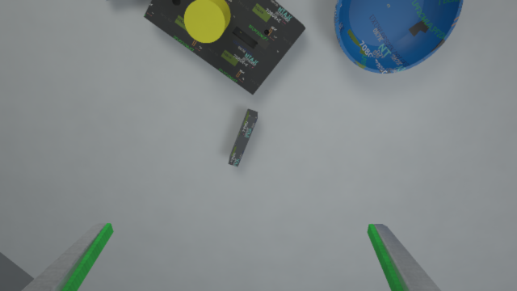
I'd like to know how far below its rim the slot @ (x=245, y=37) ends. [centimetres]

0.8 cm

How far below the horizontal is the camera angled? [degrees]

59 degrees

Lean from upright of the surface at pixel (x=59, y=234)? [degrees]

90 degrees

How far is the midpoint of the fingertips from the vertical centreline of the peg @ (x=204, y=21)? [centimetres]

6.2 cm

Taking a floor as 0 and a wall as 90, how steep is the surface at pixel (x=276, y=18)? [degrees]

0 degrees

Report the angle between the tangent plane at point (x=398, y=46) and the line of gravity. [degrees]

49 degrees

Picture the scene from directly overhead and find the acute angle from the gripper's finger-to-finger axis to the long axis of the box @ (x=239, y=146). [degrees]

69 degrees

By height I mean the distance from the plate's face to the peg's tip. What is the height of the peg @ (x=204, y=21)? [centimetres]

5.5 cm

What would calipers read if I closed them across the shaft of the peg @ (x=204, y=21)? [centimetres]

4.2 cm

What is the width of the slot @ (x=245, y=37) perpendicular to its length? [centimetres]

1.0 cm

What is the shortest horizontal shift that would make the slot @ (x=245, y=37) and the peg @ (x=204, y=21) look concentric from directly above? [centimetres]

4.6 cm

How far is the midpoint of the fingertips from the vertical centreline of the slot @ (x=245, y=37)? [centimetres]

1.7 cm

